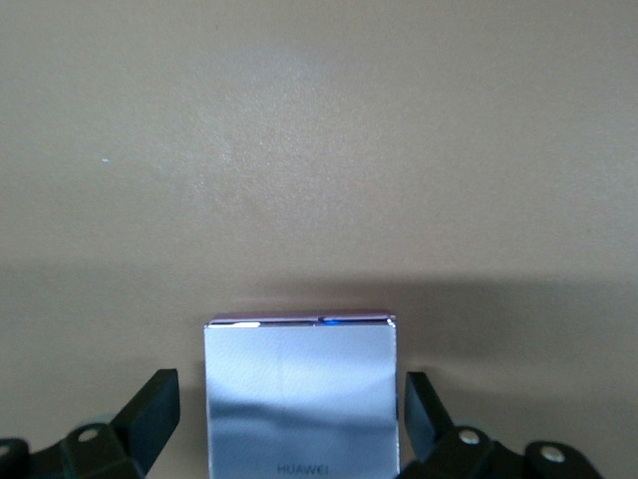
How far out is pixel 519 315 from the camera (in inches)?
6.29

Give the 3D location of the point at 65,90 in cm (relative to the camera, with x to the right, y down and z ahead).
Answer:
(-12.1, -7.1, 18.0)

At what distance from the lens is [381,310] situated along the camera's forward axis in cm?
16.3

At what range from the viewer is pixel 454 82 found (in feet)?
0.53

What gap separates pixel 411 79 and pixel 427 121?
19 mm

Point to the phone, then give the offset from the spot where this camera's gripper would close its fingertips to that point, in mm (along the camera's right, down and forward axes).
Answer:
(299, 399), offset (2, 4, -10)

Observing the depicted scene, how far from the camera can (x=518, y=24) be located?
0.16 m

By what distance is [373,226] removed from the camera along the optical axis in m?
0.17

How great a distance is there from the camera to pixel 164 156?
0.17 m

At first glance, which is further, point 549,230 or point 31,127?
point 31,127

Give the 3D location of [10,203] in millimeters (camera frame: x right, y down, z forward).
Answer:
(-149, -18, 183)

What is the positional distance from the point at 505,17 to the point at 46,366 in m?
0.26

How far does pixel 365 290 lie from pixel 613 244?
0.337 ft

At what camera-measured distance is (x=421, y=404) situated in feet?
0.40

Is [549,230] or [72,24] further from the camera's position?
[72,24]

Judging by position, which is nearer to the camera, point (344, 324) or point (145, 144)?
point (344, 324)

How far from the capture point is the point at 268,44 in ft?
0.56

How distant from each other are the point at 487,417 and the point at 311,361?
0.260 feet
